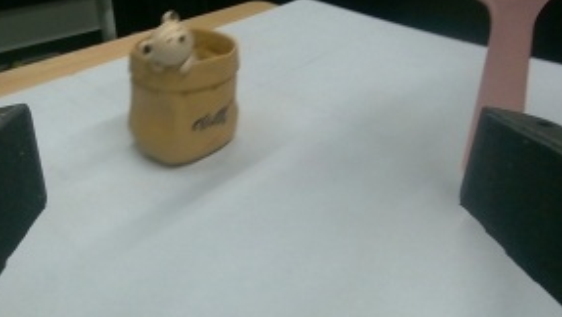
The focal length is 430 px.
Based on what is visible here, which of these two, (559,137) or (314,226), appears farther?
(314,226)

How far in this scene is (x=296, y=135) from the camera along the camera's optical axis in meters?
0.353

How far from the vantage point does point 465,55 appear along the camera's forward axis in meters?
0.540

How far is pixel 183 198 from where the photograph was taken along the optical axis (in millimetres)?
277

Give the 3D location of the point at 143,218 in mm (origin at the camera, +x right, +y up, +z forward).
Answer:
(-86, -37, 259)

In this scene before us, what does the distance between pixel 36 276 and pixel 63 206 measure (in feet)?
0.184

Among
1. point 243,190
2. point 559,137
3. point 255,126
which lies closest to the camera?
point 559,137

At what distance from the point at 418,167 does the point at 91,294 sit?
24.3cm

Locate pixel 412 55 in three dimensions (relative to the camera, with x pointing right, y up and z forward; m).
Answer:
(0.154, 0.122, 0.522)

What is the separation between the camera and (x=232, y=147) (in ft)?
1.086

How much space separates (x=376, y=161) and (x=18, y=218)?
28.7 cm

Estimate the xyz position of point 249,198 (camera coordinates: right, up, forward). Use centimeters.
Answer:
(-2.2, -2.7, 28.4)

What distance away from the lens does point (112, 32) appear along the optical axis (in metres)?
1.758

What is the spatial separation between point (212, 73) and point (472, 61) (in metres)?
0.368

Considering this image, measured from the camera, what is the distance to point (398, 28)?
60.6 centimetres

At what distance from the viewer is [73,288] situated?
21.2 centimetres

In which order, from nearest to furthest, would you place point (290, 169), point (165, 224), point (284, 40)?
point (165, 224), point (290, 169), point (284, 40)

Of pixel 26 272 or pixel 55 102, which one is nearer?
pixel 26 272

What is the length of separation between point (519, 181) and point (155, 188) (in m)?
0.238

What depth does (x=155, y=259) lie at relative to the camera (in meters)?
0.234

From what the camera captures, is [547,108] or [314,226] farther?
[547,108]

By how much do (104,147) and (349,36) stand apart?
1.198ft

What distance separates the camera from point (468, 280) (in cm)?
24.9
